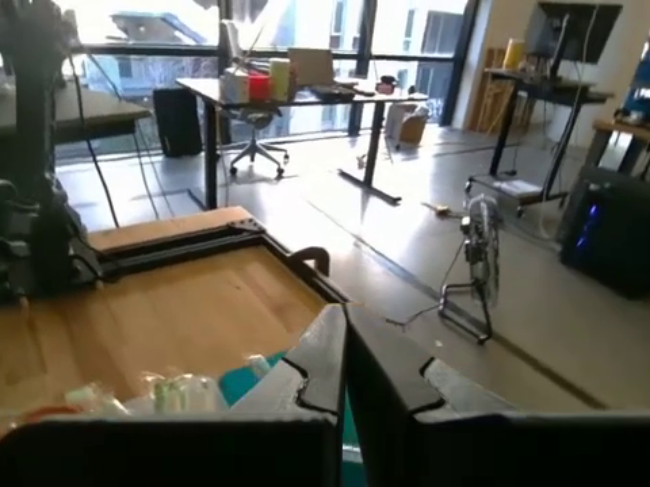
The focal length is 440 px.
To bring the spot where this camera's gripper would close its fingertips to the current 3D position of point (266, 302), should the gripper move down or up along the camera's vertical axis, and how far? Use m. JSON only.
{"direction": "down", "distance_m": 0.078}

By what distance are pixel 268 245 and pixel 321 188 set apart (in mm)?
2681

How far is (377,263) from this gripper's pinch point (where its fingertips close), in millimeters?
2491

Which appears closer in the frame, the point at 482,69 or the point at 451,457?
the point at 451,457

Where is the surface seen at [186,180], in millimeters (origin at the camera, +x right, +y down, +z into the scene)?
(-1058, -480, 3297)

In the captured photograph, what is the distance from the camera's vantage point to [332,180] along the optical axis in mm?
3685

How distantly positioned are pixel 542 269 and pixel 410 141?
2636 millimetres

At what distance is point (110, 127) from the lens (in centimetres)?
112.4

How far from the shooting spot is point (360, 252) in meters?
2.674

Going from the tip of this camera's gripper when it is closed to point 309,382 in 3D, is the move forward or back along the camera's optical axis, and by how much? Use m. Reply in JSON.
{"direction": "back", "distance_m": 0.044}

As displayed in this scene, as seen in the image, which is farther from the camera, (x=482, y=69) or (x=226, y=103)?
(x=482, y=69)

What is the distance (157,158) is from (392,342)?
392.2 cm

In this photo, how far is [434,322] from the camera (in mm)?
2130

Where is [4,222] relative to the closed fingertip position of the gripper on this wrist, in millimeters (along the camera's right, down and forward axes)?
(-306, -38, 285)

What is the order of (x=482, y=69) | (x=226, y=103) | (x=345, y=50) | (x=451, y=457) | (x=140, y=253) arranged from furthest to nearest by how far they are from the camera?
(x=482, y=69) → (x=345, y=50) → (x=226, y=103) → (x=140, y=253) → (x=451, y=457)

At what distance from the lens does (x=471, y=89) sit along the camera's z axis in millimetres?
5227

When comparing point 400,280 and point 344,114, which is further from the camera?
point 344,114

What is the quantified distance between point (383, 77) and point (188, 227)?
2.675 metres

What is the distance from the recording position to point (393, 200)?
3434 mm

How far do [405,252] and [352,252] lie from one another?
33.8 cm

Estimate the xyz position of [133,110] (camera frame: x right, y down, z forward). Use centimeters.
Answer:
(-52.2, -36.4, 116.9)

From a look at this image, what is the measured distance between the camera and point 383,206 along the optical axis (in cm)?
334.9

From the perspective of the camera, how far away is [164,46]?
344.6 centimetres

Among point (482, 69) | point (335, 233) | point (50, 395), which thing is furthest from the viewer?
point (482, 69)

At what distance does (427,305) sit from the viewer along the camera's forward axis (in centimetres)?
225.4

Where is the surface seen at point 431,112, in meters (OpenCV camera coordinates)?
(1.304, -1.608, 5.436)

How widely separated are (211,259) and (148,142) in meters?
3.269
